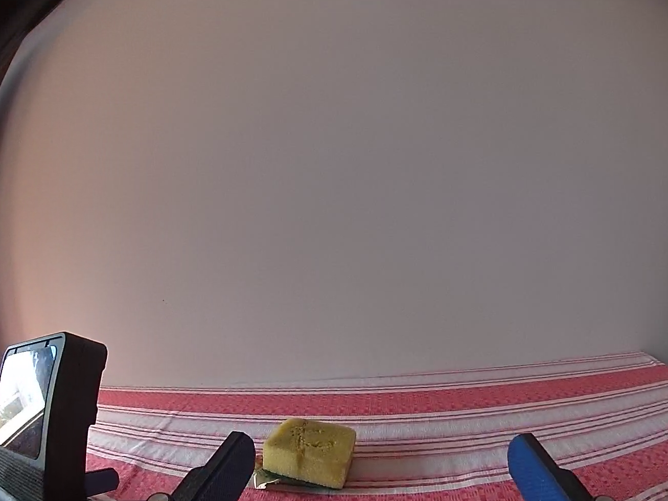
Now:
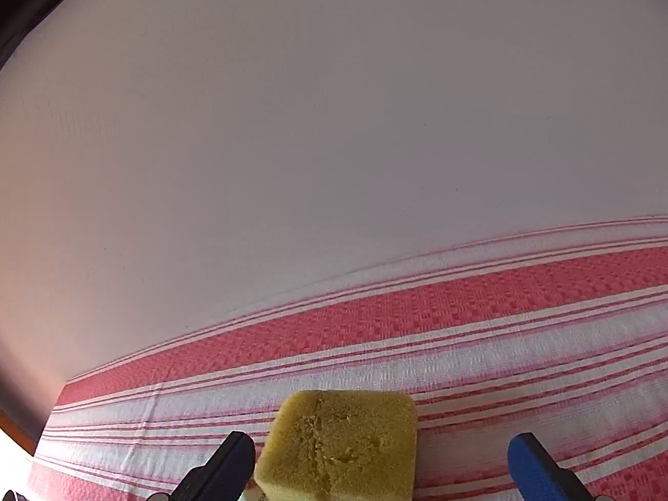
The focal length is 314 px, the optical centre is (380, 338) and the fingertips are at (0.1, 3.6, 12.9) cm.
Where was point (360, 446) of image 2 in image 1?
[323, 442]
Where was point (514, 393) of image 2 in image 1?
[415, 447]
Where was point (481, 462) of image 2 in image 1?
[388, 474]
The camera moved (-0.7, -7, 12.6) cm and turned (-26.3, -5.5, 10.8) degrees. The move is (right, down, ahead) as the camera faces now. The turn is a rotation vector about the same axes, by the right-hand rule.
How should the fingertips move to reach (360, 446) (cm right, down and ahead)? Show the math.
In image 1: (323, 442)
Lens distortion: small
With the camera's turn undone = (323, 442) rotated by (26.3, 5.5, -10.8) degrees = (362, 300)
Parallax in y = 300 - 446 = -146 px
Pixels from centre = 300 - 338 = -38 px
Depth = (focal length * move down - pixels from centre * move ahead) / parallax = (314 * (-7) - (-38) * 12.6) / (-146) = (-2198 - (-478.8)) / (-146) = -1719.2 / (-146) = 11.8 cm
Right of the camera = (x - centre x) * depth / focal length = (360 - 380) * 11.8 / 314 = -0.8 cm
Down from the camera = (y - centre y) * depth / focal length = (446 - 338) * 11.8 / 314 = 4.1 cm
From the fingertips = (right, down, depth) - fingertips = (-0.8, 4.1, 11.8) - (0.1, 3.6, 12.9) = (-0.9, 0.5, -1.1) cm
Would the fingertips close on that exact spot? yes
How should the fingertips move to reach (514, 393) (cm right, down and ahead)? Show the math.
In image 1: (415, 447)
Lens distortion: small
With the camera's turn undone = (415, 447) rotated by (26.3, 5.5, -10.8) degrees = (450, 289)
Parallax in y = 289 - 393 = -104 px
Pixels from centre = 289 - 338 = -49 px
Depth = (focal length * move down - pixels from centre * move ahead) / parallax = (314 * (-7) - (-49) * 12.6) / (-104) = (-2198 - (-617.4)) / (-104) = -1580.6 / (-104) = 15.2 cm
Right of the camera ~ 7.0 cm
Down from the camera ~ 2.9 cm
From the fingertips = (right, down, depth) - fingertips = (7.0, 2.9, 15.2) - (0.1, 3.6, 12.9) = (6.9, -0.7, 2.3) cm
Would the fingertips close on that exact spot? no
